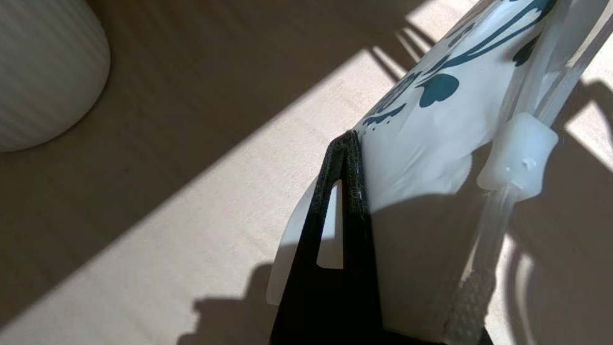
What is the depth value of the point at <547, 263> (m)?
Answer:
around 0.181 m
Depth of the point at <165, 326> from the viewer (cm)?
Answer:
around 17.5 cm
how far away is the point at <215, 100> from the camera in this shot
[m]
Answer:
around 0.207 m
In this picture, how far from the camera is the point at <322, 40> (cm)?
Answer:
around 21.8 cm
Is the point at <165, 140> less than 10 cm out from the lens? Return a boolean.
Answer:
false
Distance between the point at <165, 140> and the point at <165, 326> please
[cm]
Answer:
around 8.6 cm
